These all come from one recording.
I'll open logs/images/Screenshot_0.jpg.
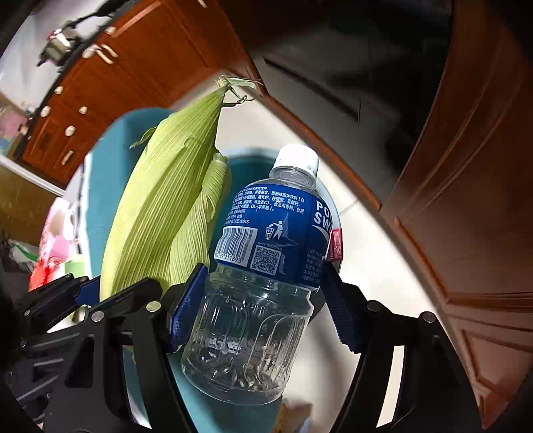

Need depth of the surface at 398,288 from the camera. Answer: Approx. 47.5 cm
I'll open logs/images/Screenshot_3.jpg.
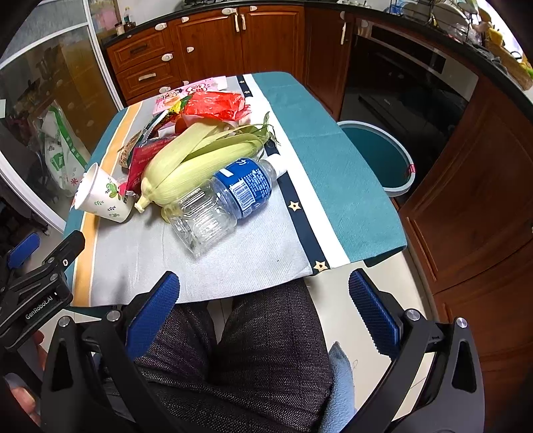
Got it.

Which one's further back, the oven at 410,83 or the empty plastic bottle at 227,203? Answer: The oven
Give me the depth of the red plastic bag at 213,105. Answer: Approx. 25.8 cm
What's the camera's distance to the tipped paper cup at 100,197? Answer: Approx. 20.5 cm
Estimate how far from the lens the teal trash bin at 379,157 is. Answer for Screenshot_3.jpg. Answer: Approx. 49.2 cm
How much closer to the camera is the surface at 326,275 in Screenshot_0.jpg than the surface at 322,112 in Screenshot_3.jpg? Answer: 29.1 cm
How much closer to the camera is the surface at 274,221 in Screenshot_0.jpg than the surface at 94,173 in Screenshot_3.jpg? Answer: 12.9 cm
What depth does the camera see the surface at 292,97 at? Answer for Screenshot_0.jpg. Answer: Approx. 52.5 cm
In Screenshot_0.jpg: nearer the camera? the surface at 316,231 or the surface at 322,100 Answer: The surface at 316,231
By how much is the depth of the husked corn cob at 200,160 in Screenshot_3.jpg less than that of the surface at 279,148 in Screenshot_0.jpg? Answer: 51.2 cm
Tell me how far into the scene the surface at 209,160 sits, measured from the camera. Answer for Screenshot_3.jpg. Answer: Approx. 24.4 cm
